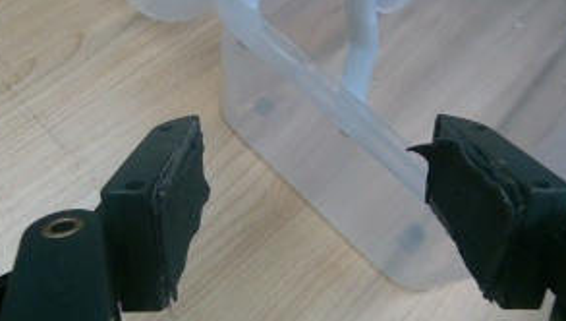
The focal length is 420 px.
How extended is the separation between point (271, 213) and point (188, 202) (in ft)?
0.49

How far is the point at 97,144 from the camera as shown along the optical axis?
241mm

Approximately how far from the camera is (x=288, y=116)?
0.855ft

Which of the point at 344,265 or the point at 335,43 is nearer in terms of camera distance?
the point at 344,265

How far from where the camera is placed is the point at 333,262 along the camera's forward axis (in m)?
0.23

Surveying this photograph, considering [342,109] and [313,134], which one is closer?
[342,109]

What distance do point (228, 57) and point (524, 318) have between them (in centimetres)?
21.4

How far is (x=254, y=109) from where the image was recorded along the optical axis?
255mm

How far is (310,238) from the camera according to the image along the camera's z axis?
0.23 meters

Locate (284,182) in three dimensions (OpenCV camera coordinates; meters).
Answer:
(0.001, 0.013, 0.247)

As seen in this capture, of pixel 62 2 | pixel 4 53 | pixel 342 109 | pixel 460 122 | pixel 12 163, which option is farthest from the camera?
pixel 62 2

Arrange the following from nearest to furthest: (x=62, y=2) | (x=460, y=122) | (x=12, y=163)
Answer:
(x=460, y=122), (x=12, y=163), (x=62, y=2)

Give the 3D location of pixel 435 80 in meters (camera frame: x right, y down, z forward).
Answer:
(0.109, -0.057, 0.296)

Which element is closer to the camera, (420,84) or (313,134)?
(313,134)

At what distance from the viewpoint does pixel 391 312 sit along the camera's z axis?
22.4 centimetres

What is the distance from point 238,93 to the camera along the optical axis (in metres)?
0.24

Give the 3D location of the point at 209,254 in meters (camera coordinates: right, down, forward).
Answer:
(-0.039, 0.050, 0.224)

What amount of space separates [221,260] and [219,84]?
0.369ft

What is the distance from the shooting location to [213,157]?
247 mm

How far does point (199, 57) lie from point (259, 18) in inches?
4.82

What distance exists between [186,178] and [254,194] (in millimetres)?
152

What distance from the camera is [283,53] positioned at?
16.1 centimetres
